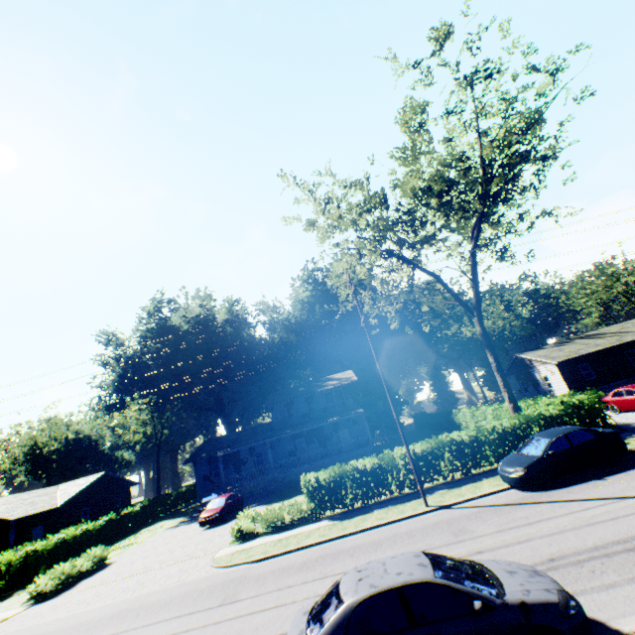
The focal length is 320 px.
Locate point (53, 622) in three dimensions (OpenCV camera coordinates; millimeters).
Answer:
(-10950, 12635, 13148)

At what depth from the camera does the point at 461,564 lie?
6043 millimetres

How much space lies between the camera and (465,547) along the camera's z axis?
9461 mm

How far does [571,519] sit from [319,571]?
7.94 m

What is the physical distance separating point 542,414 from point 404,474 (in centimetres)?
819

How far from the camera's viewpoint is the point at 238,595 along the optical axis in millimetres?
10648

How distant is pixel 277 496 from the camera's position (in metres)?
28.9

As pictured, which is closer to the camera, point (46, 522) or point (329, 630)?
point (329, 630)

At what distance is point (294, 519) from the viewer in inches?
667

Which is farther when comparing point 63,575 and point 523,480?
point 63,575

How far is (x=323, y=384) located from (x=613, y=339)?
31.3 meters

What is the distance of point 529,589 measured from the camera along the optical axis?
5.16m

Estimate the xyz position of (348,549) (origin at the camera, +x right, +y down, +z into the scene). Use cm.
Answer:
(117, 870, 1192)

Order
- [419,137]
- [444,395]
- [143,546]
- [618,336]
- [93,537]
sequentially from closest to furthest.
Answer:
[419,137] < [143,546] < [93,537] < [618,336] < [444,395]

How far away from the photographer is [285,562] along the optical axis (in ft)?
41.0

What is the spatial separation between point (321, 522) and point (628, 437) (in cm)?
1561

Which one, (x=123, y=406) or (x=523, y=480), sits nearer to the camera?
(x=523, y=480)

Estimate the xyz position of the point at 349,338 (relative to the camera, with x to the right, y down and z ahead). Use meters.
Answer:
(5.71, 3.78, 56.19)

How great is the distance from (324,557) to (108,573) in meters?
15.5

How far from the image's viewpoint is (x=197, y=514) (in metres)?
32.2

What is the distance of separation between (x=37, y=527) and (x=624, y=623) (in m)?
44.0

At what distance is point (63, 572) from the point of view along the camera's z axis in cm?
1872

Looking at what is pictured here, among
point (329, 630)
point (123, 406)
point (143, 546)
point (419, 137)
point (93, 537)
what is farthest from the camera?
point (123, 406)
